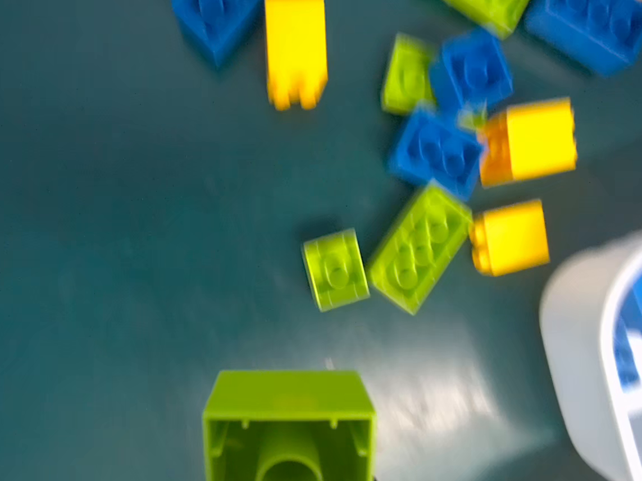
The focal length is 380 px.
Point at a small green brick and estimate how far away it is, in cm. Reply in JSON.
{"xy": [428, 234], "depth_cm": 22.6}
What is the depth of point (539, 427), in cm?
26.3
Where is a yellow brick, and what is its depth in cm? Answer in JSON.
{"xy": [297, 56], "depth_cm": 20.4}
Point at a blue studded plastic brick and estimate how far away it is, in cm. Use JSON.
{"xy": [581, 14], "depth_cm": 22.6}
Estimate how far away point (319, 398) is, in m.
0.076
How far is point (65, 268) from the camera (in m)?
0.234
